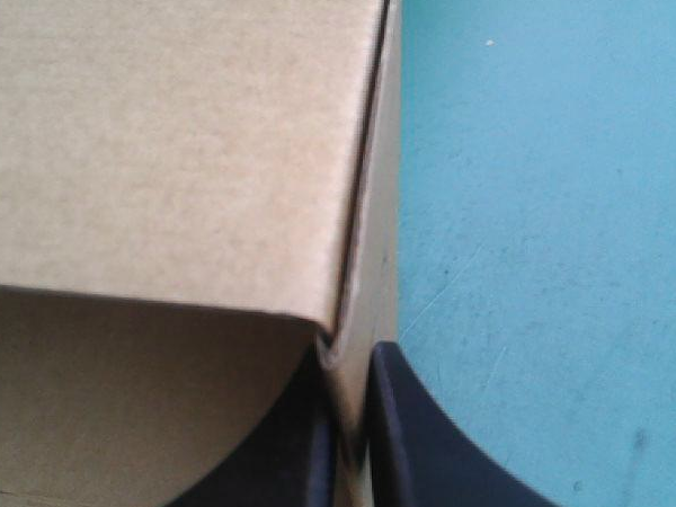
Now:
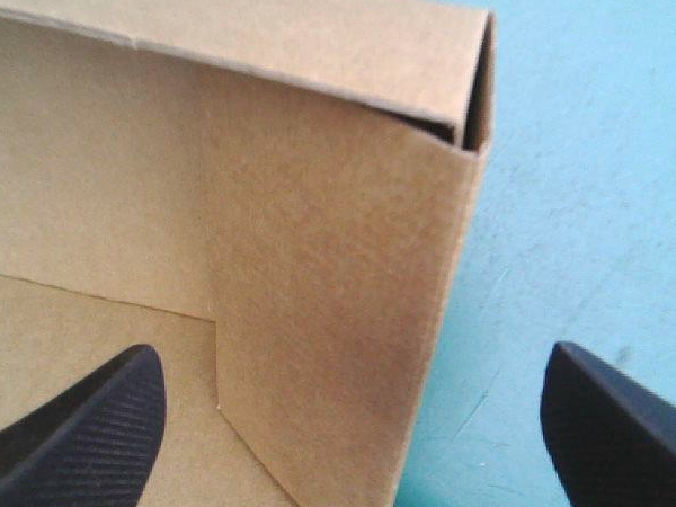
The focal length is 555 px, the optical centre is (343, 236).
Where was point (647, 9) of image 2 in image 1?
[605, 121]
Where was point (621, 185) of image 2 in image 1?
[607, 265]
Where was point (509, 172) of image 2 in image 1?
[499, 254]
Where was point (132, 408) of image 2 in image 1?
on the gripper
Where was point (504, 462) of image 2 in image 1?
out of view
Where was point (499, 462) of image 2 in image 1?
out of view
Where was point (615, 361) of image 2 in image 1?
[632, 446]
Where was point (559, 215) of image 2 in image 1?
[552, 293]
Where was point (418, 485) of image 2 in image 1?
out of view
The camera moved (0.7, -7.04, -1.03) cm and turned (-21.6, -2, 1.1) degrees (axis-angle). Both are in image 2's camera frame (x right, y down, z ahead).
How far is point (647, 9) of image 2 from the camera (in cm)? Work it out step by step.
In image 1: (605, 121)
Lens distortion: small
Corrected for the turn = (605, 121) rotated by (21.6, 2, -1.1) degrees = (673, -141)
Parallax in y = -141 − 9 = -150 px
Pixels from centre = -141 − 236 = -377 px
Depth = (focal length × move down − pixels from centre × move ahead) ÷ parallax = (555 × (-7.04) − (-377) × (-1.03)) ÷ (-150) = (-3907.2 − 388.31) ÷ (-150) = -4295.51 ÷ (-150) = 28.6 cm
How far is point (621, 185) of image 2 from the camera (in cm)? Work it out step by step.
In image 1: (607, 265)
Lens distortion: small
Corrected for the turn = (607, 265) rotated by (21.6, 2, -1.1) degrees = (645, 42)
Parallax in y = 42 − 185 = -143 px
Pixels from centre = 42 − 236 = -194 px
Depth = (focal length × move down − pixels from centre × move ahead) ÷ parallax = (555 × (-7.04) − (-194) × (-1.03)) ÷ (-143) = (-3907.2 − 199.82) ÷ (-143) = -4107.02 ÷ (-143) = 28.7 cm
